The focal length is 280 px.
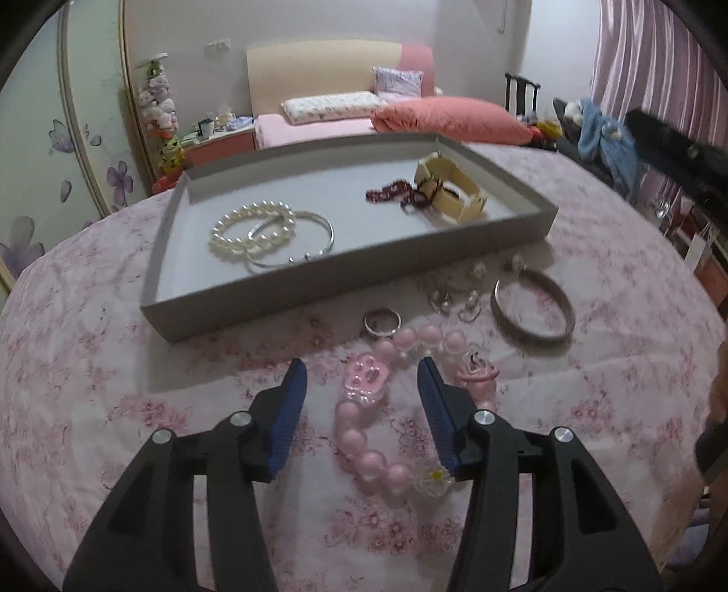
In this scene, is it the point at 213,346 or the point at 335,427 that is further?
the point at 213,346

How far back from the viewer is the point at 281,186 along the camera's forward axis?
26.7 centimetres

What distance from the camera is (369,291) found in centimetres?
17.5

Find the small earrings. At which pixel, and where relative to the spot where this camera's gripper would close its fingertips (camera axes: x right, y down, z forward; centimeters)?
(446, 307), offset (5.1, -2.8, 3.5)

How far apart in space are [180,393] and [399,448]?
0.118m

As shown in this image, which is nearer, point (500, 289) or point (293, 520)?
point (293, 520)

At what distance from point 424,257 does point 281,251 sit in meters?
0.100

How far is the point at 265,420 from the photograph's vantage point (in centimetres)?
7.7

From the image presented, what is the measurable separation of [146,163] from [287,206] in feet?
7.027

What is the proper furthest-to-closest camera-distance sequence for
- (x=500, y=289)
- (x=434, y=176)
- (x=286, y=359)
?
(x=434, y=176)
(x=500, y=289)
(x=286, y=359)

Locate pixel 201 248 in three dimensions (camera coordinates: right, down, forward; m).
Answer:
(-0.133, -0.040, 0.201)

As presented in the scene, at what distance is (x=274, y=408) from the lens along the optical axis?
8.2 cm

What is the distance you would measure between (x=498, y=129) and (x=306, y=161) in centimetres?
121.1

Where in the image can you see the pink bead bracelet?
(364, 437)

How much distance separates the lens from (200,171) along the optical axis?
0.815 ft

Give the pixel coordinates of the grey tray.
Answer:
(343, 272)

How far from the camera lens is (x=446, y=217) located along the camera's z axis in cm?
23.2

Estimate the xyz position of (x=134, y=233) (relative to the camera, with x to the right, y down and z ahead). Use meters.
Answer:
(-0.252, -0.069, 0.225)

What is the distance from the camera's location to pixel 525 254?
208 mm

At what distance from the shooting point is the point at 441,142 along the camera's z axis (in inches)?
12.84
